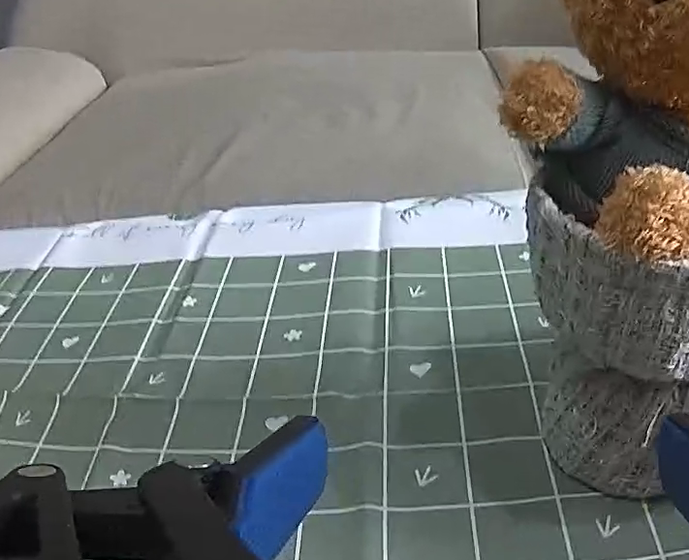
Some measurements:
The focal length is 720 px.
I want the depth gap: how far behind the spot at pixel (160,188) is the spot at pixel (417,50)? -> 47.9 cm
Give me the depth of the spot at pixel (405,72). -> 106.0 cm
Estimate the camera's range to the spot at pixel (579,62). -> 107.0 cm
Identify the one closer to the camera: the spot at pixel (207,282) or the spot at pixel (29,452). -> the spot at pixel (29,452)
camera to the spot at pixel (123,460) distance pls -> 43.1 cm
